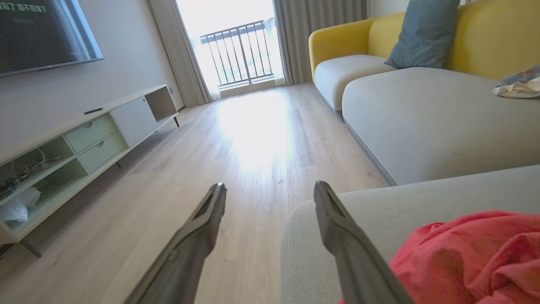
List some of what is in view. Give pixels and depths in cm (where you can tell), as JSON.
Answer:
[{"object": "red fabric", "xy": [473, 260]}, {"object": "low TV cabinet", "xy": [86, 135], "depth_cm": 141.4}]

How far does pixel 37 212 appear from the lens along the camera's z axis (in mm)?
1103

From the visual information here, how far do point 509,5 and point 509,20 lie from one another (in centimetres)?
7.7

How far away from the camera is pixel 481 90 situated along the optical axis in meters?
0.790

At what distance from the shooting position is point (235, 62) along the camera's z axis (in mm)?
3507

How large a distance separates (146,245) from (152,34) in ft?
9.947

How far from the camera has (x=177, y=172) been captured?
1.561 m

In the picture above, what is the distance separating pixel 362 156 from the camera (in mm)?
1225

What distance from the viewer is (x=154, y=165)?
5.704ft

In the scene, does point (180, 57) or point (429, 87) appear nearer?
point (429, 87)

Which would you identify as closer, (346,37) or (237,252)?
(237,252)

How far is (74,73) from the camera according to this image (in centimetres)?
175.0

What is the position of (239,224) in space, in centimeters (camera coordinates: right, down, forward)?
(-13.5, 32.2, 97.0)

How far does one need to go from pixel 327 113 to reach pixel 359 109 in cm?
73.1

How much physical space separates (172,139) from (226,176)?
46.34 inches

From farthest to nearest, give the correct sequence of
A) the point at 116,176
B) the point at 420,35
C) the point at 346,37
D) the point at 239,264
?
the point at 346,37
the point at 116,176
the point at 420,35
the point at 239,264

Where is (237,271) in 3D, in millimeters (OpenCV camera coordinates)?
(-115, 419, 765)

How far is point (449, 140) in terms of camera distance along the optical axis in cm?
59.7
